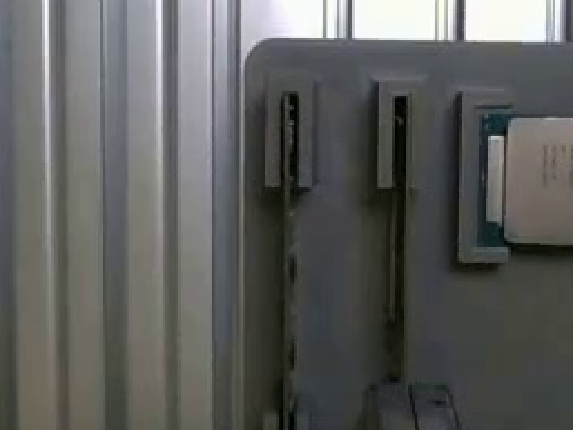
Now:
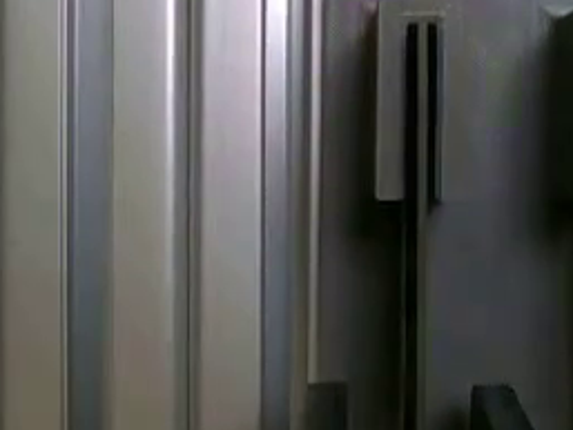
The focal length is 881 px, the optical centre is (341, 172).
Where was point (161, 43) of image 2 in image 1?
[153, 92]
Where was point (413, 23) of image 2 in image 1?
[285, 92]
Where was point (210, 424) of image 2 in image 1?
[183, 308]
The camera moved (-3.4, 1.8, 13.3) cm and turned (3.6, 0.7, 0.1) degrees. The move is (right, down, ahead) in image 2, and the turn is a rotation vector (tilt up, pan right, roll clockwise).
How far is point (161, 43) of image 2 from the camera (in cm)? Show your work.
In image 1: (153, 92)
Lens distortion: small
With the camera's turn undone = (153, 92) rotated by (-3.6, -0.7, -0.1) degrees = (142, 148)
Disparity in y = 148 - 43 = 105 px
Pixels from centre = 148 - 172 = -24 px
Depth = (focal length · move down - pixels from centre · move ahead) / disparity = (881 · 1.8 - (-24) · 13.3) / 105 = (1585.8 - (-319.2)) / 105 = 1905 / 105 = 18.1 cm
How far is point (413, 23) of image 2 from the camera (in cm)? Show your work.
In image 1: (285, 92)
Lens distortion: small
With the camera's turn undone = (285, 92) rotated by (-3.6, -0.7, -0.1) degrees = (274, 148)
Disparity in x = 274 - 413 = -139 px
Pixels from centre = 274 - 341 = -67 px
Depth = (focal length · move right - pixels from centre · move ahead) / disparity = (881 · (-3.4) - (-67) · 13.3) / (-139) = (-2995.4 - (-891.1)) / (-139) = -2104.3 / (-139) = 15.1 cm
